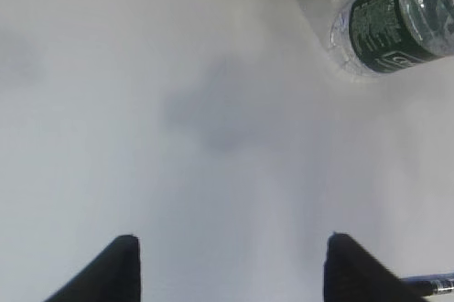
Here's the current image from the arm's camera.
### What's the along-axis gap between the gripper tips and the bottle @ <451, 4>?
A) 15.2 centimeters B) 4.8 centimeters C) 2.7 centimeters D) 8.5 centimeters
A

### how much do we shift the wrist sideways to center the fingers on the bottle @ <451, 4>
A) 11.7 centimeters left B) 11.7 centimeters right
B

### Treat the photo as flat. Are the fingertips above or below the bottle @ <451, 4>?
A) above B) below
B

